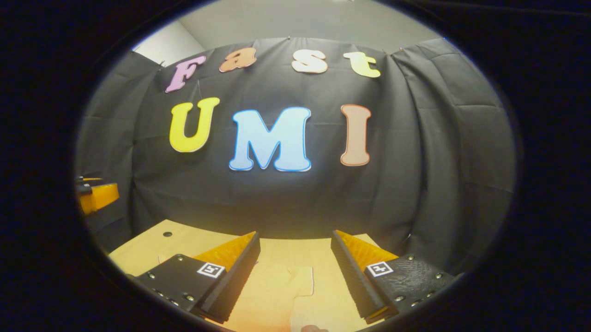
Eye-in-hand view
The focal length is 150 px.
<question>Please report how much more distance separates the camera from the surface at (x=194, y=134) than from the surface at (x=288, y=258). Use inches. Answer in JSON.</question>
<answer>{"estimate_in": 5}</answer>
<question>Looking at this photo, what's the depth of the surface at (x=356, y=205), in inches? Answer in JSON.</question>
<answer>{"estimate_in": 25}</answer>
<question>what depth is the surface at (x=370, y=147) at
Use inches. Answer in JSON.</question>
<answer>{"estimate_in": 26}</answer>
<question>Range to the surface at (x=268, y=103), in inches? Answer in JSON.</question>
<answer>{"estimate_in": 26}</answer>
